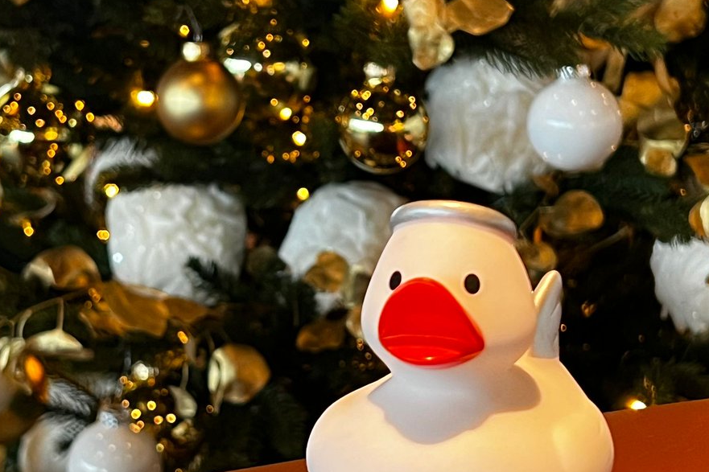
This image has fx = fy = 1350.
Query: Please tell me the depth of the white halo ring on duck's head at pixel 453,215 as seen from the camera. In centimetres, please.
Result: 33.8 centimetres.
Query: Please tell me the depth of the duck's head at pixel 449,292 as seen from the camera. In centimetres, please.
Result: 32.7 centimetres.
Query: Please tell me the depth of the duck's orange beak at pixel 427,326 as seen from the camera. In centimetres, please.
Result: 32.5 centimetres.
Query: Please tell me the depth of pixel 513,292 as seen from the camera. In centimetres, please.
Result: 33.6 centimetres.
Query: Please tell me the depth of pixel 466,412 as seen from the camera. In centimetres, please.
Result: 33.8 centimetres.
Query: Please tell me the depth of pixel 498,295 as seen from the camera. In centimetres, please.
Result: 33.3 centimetres.
